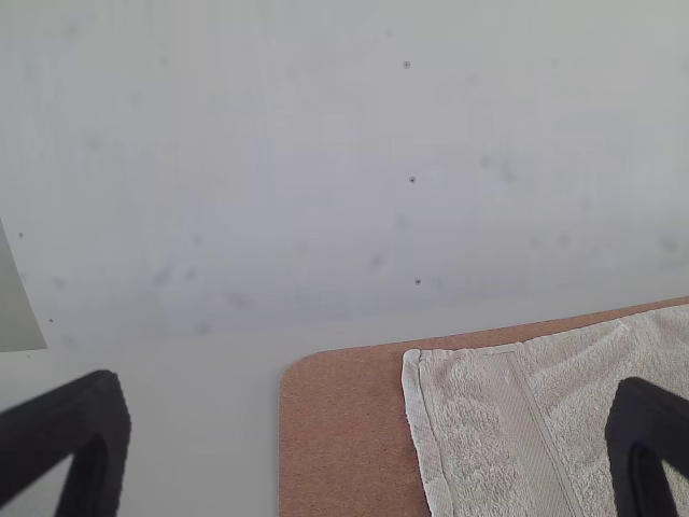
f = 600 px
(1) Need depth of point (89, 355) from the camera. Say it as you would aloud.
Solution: Forty-eight centimetres
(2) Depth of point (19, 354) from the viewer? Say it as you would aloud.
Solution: Forty-nine centimetres
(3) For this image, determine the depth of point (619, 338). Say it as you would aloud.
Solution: Forty-four centimetres
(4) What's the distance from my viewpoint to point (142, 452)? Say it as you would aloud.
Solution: Thirty-eight centimetres
